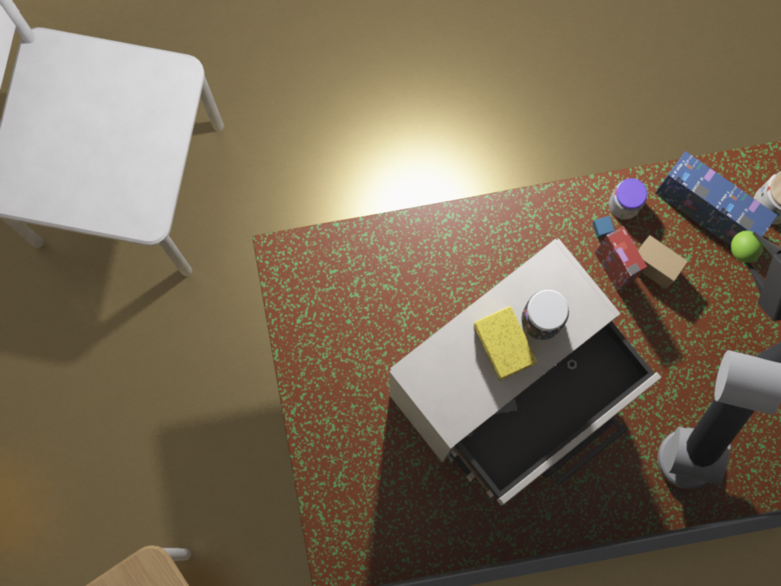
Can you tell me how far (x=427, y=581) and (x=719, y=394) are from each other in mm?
598

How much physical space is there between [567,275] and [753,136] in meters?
1.333

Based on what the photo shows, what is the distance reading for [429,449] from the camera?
9.983ft

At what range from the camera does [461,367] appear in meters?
2.651

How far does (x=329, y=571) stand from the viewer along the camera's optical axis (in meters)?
3.002

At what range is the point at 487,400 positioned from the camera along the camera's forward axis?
2641 millimetres

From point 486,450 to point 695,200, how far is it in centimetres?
70.8

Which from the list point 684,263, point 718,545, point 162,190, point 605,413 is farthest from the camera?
point 718,545

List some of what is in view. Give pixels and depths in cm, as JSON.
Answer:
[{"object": "box", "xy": [660, 262], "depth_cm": 301.1}]

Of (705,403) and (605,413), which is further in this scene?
(705,403)

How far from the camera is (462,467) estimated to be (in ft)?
9.481

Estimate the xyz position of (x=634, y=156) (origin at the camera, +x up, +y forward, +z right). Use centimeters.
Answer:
(34.5, 380.1, 61.7)

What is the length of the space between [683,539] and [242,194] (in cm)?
161.3

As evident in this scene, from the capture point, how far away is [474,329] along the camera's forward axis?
2.662m

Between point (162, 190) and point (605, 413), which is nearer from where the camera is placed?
point (605, 413)

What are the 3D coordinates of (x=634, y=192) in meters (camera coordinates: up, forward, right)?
(0.202, 3.030, 0.490)

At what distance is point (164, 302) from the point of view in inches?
147.12

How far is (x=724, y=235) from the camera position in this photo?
10.107ft
